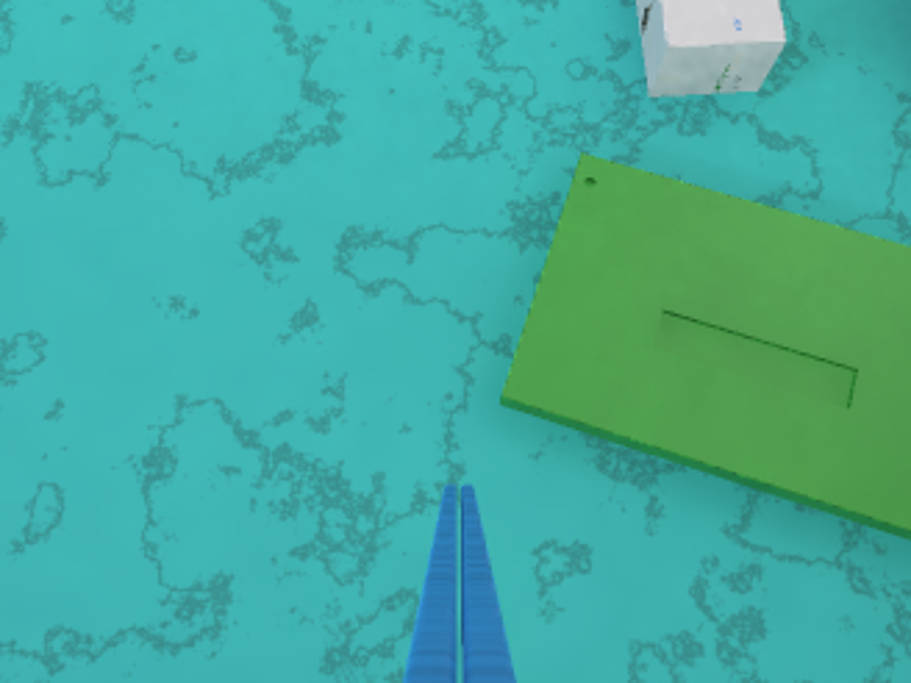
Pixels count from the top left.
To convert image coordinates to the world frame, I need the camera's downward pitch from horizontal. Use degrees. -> 74°
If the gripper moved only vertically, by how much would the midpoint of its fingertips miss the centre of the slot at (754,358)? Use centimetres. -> 13.6 cm
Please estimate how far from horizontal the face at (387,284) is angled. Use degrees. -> 0°
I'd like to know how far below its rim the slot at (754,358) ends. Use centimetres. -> 0.3 cm
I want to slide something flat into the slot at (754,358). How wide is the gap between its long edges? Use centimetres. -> 1.7 cm
